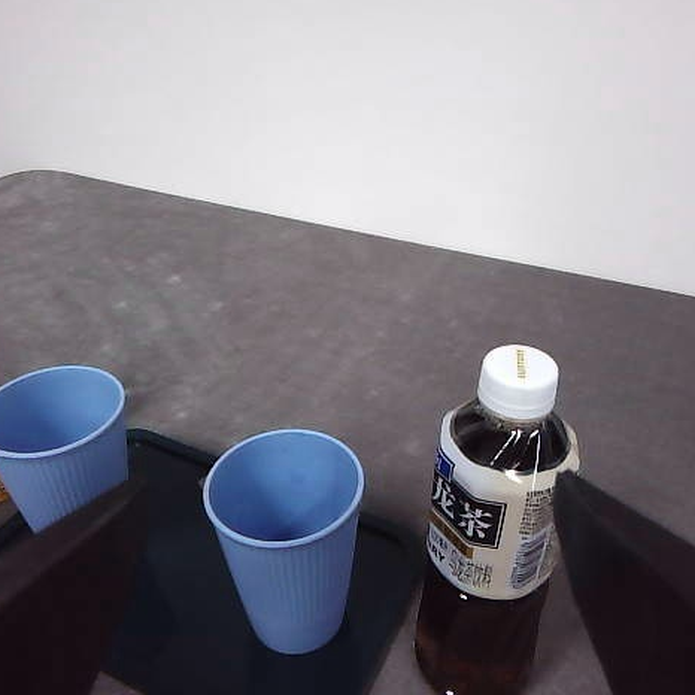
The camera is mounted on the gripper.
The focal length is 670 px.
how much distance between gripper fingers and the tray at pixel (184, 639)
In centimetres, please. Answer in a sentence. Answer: The tray is located 32.1 cm from the end effector's fingertips.
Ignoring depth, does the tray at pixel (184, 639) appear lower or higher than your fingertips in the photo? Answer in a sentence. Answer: In the photo, the tray at pixel (184, 639) appears lower than the fingertips.
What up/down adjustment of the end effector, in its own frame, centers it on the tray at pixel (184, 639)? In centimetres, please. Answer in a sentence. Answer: In the gripper's frame, the vertical correction needed to align with the tray at pixel (184, 639) is 23.4 cm down.
